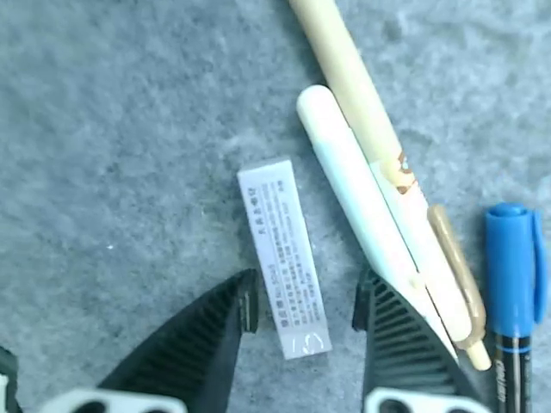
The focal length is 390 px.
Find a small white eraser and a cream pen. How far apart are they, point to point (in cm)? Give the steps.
Small white eraser: pixel (283, 259), depth ≈ 12.4 cm
Cream pen: pixel (362, 113), depth ≈ 11.1 cm
Offset across the image ≈ 4.9 cm
Depth offset = 12.4 - 11.1 = 1.3 cm
Straight-line distance = √(offset across the image² + depth offset²) = √(4.9² + 1.3²) = 5.1 cm
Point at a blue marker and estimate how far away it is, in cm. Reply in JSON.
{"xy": [514, 275], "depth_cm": 11.6}
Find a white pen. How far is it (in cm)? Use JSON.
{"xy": [353, 198], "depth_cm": 11.5}
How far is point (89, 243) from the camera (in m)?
0.13
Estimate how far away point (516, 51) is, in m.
0.11
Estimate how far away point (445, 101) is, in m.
0.11
